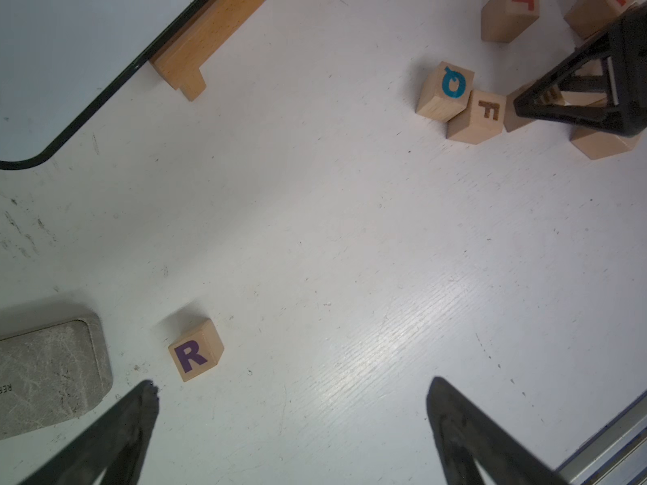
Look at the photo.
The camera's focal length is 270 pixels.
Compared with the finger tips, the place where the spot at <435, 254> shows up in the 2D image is higher.
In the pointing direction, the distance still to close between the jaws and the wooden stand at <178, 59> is 6 in.
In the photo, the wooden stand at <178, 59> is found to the left of the gripper.
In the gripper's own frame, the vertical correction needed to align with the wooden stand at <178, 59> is 4 in up.
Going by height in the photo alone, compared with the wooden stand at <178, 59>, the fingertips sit lower.
